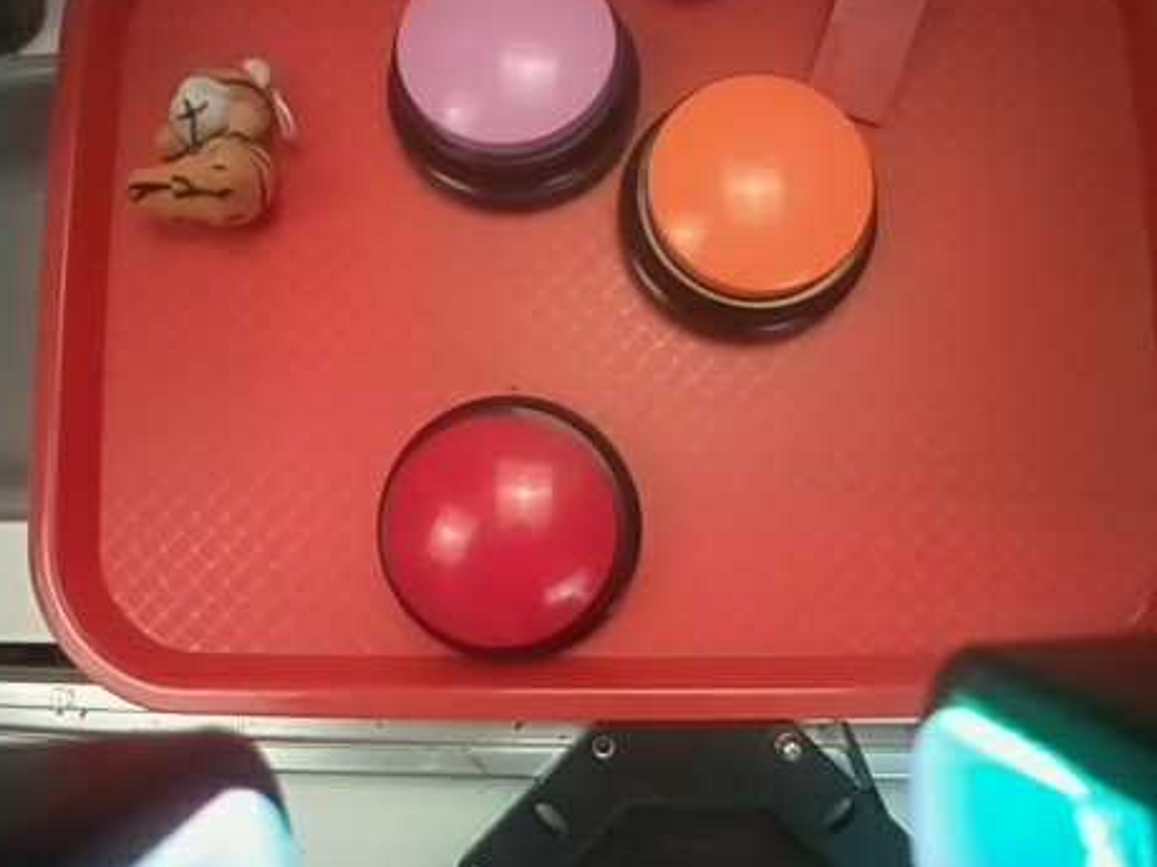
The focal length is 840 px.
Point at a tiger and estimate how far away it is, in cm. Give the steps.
Location: (212, 180)
Edge pixels: (169, 118), (274, 173)
Size in the image = √((274 − 169)² + (173 − 118)²) = 119 px
True size ≈ 4.1 cm
Depth = focal length × true size ÷ size in the image = 840 × 4.1 ÷ 119 = 28.9 cm
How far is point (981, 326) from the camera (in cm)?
29.6
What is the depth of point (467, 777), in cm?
29.9
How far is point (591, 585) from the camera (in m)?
0.251
